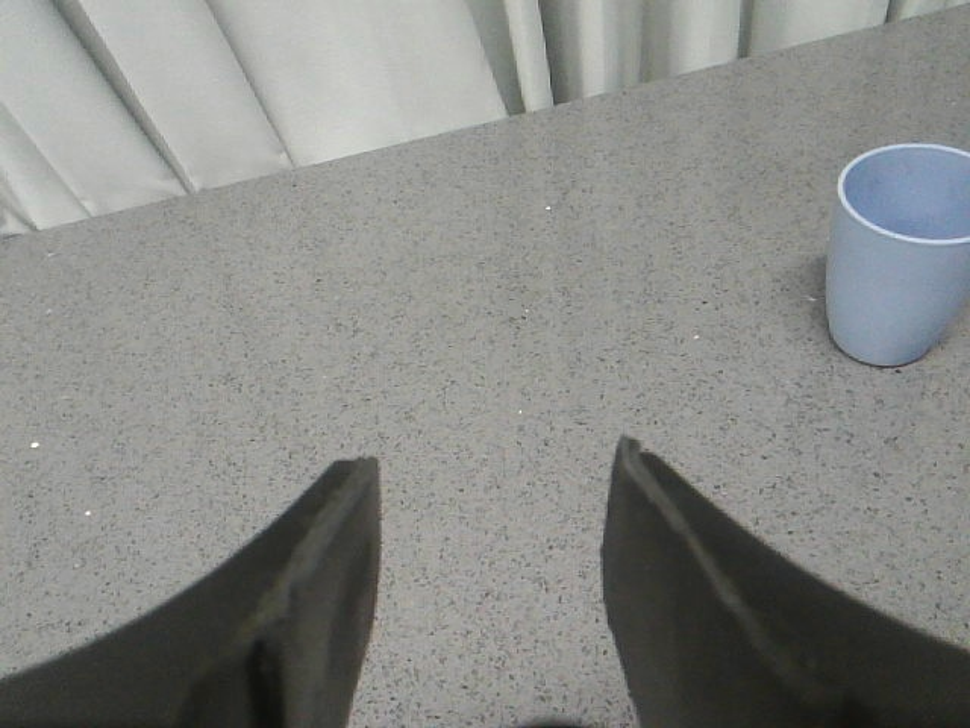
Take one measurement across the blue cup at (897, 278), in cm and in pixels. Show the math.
True span ≈ 12.0 cm
Endpoints: (897, 144), (897, 366)
Apparent span = 366 − 144 = 222 px
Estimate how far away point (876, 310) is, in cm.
38.5
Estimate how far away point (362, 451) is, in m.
0.441
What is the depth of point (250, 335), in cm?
52.5
